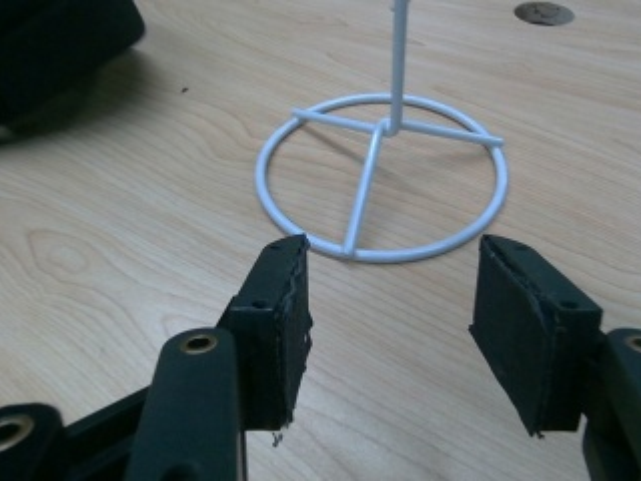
I need to know if point (507, 421) is closer than 80 millimetres to the camera. Write 1 for yes and 0 for no. 0
From this vantage point, how far off is point (319, 101) (mm)? About 285 millimetres
Need depth of point (379, 81) from the camera. I need it in mm. About 296 millimetres
From the camera's point of view, which is nearer: point (575, 361) or point (183, 149)? Point (575, 361)
Tell me whether point (351, 137) is closer to the camera than point (425, 413). Write 1 for yes and 0 for no. 0
How far is it from point (575, 361) over to point (319, 101) (mm)? About 246 millimetres
